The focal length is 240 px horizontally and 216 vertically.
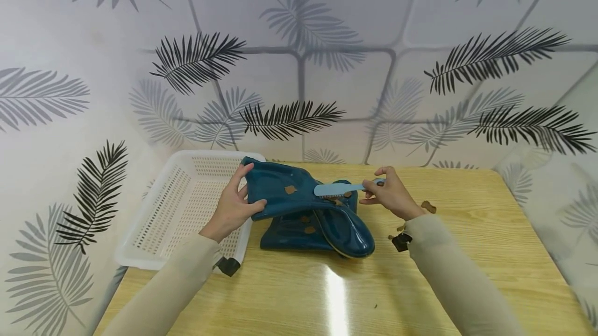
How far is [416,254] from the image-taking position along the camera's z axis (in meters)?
0.412

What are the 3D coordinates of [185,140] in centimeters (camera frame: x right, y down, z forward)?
(-34.2, -9.4, 73.2)

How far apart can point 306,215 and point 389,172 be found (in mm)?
251

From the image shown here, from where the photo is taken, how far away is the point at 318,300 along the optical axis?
519mm

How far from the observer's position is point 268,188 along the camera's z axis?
1.664 ft

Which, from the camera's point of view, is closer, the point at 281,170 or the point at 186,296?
the point at 186,296

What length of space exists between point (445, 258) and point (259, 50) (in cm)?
52.8

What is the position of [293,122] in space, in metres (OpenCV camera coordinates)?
(-0.012, -0.137, 0.646)

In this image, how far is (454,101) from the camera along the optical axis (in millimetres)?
567

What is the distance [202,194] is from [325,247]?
410 millimetres

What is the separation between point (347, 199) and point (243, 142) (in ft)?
1.152

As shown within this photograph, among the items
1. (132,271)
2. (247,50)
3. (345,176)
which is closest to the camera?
(247,50)

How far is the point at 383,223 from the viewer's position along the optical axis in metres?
0.617

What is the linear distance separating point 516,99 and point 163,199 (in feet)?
2.933

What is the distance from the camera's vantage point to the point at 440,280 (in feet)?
1.172

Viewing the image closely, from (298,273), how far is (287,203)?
20.9 centimetres

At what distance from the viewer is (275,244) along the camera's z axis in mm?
592

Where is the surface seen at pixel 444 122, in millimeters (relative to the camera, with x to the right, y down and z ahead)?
(377, -132, 619)

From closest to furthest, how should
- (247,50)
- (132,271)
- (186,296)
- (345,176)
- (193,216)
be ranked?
(186,296) < (247,50) < (132,271) < (193,216) < (345,176)

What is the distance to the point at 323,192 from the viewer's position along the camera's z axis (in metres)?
0.570

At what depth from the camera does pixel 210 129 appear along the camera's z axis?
675 millimetres

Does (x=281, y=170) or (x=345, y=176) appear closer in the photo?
(x=281, y=170)

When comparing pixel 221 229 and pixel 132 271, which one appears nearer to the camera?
pixel 221 229
